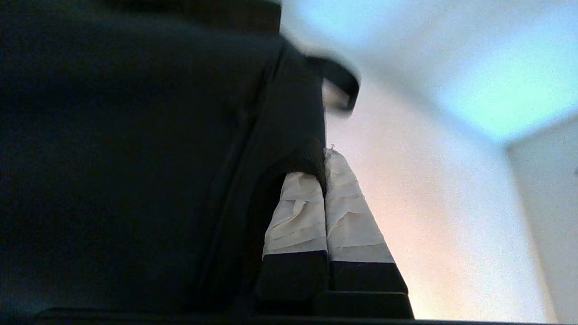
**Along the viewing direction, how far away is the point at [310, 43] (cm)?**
approximately 44.9 cm

